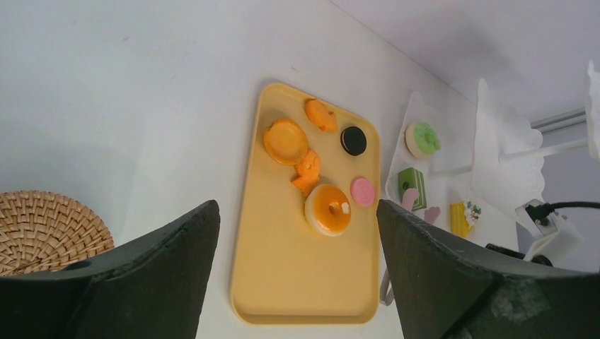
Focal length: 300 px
[request] If the pink round at pixel (361, 186) were slid left in the camera's view with the gripper held still, would the two get closer?
[reply] yes
[request] Reading the camera's view from left to right, is the gripper reached before the pink round at pixel (361, 186)?
[reply] yes
